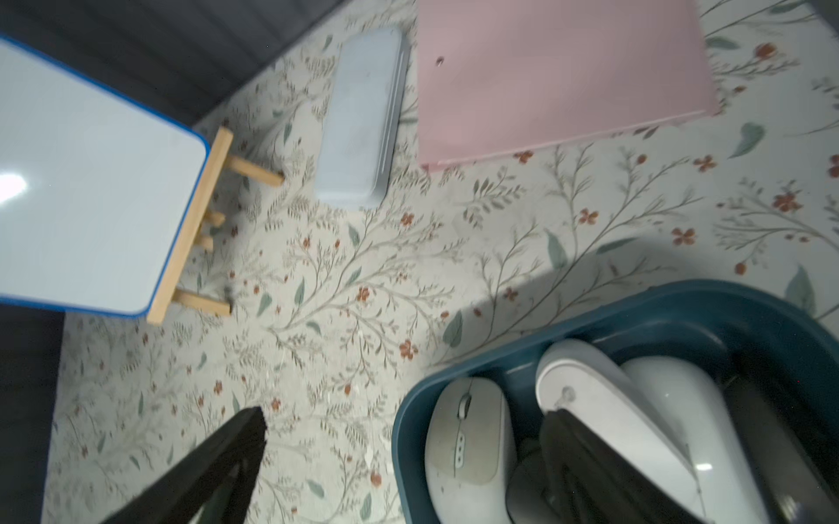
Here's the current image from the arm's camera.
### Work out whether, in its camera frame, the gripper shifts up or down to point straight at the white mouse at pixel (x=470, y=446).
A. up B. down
B. down

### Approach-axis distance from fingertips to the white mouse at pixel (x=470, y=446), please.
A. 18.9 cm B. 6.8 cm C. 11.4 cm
B. 6.8 cm

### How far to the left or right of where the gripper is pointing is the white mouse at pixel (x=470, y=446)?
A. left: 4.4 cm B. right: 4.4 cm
B. right: 4.4 cm

